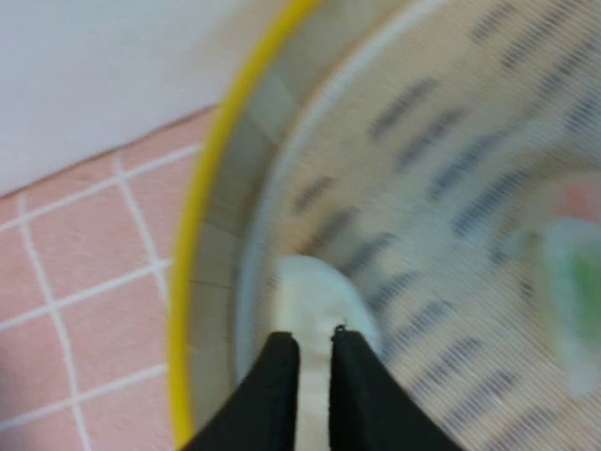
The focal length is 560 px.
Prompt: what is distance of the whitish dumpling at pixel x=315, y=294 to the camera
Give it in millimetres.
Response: 178 millimetres

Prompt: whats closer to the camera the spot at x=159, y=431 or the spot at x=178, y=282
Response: the spot at x=178, y=282

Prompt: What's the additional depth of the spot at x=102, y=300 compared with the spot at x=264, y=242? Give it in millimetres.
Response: 38 millimetres

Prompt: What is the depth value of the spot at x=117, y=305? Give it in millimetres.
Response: 228 millimetres

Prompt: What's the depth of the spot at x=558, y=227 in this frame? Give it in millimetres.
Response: 160 millimetres

